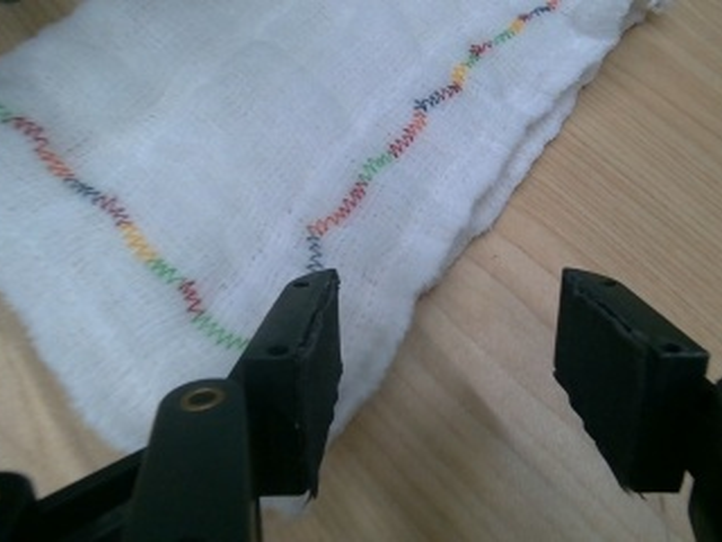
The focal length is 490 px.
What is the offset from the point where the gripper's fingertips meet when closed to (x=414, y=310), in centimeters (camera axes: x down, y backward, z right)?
(0.4, -1.6, -0.6)

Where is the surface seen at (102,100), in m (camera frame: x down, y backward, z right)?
(-0.048, -0.145, -0.072)

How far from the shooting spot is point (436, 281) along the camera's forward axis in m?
0.135

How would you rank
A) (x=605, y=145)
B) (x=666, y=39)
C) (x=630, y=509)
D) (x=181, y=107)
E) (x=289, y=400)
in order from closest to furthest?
(x=289, y=400) → (x=630, y=509) → (x=181, y=107) → (x=605, y=145) → (x=666, y=39)

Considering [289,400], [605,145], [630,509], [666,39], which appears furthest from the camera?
[666,39]

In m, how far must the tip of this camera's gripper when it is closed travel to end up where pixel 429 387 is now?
0.027

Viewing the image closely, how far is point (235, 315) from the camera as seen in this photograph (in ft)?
0.340

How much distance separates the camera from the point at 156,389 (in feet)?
0.314

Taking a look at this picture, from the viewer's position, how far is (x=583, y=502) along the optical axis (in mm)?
114

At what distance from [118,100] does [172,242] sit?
0.062m

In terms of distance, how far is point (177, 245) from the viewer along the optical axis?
0.109 m

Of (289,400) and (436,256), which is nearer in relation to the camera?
(289,400)

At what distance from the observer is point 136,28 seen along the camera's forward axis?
0.155 metres

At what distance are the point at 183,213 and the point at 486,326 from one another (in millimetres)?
81

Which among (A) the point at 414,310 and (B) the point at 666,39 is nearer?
(A) the point at 414,310

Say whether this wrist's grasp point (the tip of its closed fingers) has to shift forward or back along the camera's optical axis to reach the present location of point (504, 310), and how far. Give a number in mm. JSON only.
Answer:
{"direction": "forward", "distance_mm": 24}

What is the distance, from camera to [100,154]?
0.138 meters

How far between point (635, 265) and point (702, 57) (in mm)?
116

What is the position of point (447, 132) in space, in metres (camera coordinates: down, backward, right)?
(-0.044, -0.153, 0.028)

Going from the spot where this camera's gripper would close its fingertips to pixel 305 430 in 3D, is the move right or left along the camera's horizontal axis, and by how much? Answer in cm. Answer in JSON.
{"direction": "left", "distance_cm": 2.7}

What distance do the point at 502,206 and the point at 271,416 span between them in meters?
0.106

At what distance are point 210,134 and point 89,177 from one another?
33 mm

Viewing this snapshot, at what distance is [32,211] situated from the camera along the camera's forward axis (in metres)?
0.112

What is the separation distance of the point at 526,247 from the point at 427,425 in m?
0.062

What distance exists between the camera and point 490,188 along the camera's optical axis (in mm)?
149

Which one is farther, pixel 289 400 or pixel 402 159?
pixel 402 159

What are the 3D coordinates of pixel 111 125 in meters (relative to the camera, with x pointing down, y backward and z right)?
(-0.040, -0.142, -0.069)
